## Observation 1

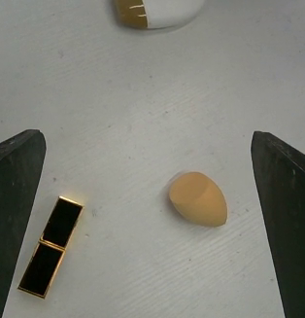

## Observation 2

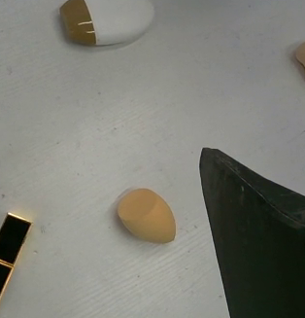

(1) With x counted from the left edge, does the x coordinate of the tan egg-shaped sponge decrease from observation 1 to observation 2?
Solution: yes
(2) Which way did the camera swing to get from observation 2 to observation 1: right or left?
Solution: left
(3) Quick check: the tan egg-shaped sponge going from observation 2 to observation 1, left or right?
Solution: right
